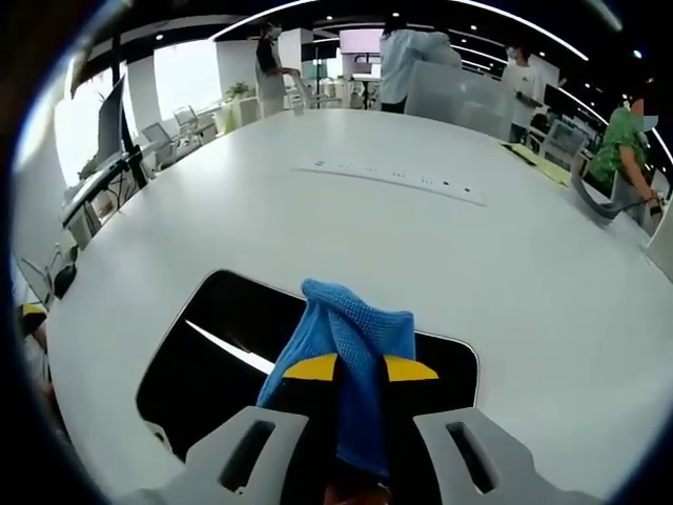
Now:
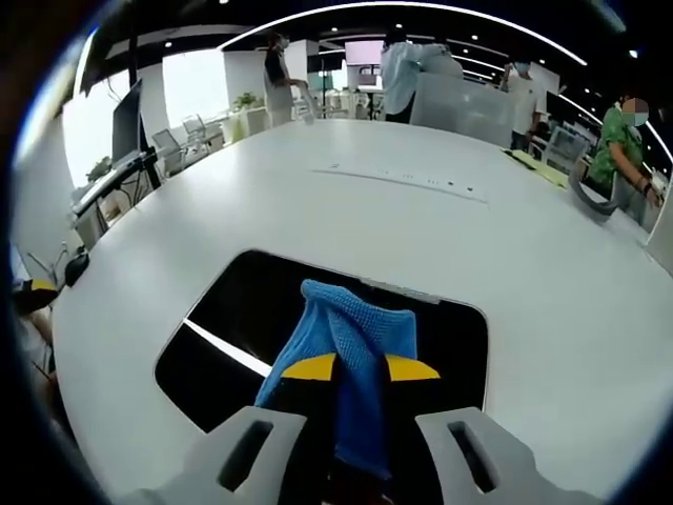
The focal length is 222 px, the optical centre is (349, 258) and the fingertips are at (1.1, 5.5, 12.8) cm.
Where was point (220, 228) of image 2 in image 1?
[207, 232]
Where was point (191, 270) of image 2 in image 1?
[178, 273]
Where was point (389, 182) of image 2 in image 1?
[380, 182]
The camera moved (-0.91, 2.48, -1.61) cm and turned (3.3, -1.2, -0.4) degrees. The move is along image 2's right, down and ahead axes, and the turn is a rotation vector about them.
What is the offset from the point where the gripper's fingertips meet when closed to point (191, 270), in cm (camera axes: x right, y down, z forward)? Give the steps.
Match in image 1: (178, 273)
Lens distortion: too large to triangulate
Estimated depth ≈ 19.2 cm
Right of the camera ≈ -16.8 cm
Down from the camera ≈ 1.4 cm
Offset = (right, down, depth) − fingertips = (-16.8, 1.4, 19.2) − (1.1, 5.5, 12.8) = (-17.9, -4.1, 6.4) cm
Between the fingers? no
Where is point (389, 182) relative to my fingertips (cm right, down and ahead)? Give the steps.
Match in image 1: (380, 182)
Lens distortion: small
With the camera's turn undone = (380, 182) rotated by (-3.3, 1.2, 0.4) degrees = (385, 196)
Shift in y = 196 − 182 = 14 px
Pixels from centre = 196 − 258 = -62 px
Depth = (focal length × move down − pixels from centre × move ahead) ÷ shift = (222 × 2.48 − (-62) × (-1.61)) ÷ 14 = (550.56 − 99.82) ÷ 14 = 450.74 ÷ 14 = 32.2 cm
Right of the camera ≈ 6.1 cm
Down from the camera ≈ -11.6 cm
Offset = (right, down, depth) − fingertips = (6.1, -11.6, 32.2) − (1.1, 5.5, 12.8) = (5.0, -17.1, 19.4) cm
Between the fingers? no
